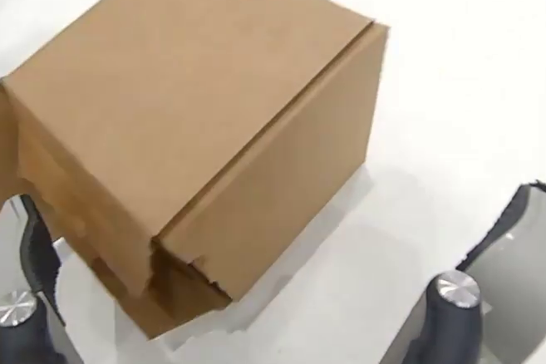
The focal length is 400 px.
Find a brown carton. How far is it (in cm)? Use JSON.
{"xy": [197, 115], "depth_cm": 10.1}
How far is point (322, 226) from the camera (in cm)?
16.4
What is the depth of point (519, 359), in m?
0.073
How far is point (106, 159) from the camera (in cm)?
9.7
